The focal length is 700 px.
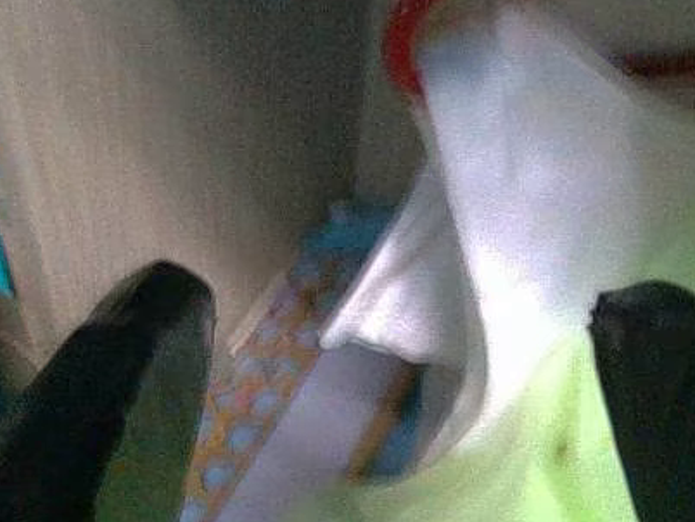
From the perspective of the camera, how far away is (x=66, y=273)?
47.1 cm

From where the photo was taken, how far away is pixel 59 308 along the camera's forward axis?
1.575ft

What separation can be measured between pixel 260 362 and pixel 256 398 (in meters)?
0.037

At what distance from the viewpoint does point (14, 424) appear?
6.2cm

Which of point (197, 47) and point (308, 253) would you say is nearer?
point (197, 47)

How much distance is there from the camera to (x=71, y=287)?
480 millimetres

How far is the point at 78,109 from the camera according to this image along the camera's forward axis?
0.424 m

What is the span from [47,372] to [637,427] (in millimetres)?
70

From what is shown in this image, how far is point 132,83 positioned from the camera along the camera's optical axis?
0.444 metres

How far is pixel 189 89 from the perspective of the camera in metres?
0.481

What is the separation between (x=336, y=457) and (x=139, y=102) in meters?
0.274

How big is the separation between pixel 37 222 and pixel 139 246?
87 mm

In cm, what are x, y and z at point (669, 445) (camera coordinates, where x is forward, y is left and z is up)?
(8.0, -3.7, -2.1)

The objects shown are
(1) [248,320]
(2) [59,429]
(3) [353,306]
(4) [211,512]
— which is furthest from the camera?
(1) [248,320]

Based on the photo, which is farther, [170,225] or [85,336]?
[170,225]

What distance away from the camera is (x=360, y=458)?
48.0 cm

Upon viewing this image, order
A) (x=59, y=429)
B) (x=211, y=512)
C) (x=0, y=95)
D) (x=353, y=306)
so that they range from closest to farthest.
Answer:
(x=59, y=429)
(x=353, y=306)
(x=0, y=95)
(x=211, y=512)

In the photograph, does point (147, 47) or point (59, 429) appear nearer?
point (59, 429)

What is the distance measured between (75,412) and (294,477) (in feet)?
1.477

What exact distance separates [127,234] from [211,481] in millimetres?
195

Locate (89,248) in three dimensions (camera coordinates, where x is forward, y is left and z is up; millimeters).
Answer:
(475, 175, 9)

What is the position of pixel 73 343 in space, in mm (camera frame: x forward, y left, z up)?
(74, 29, -9)

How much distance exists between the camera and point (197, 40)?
468mm
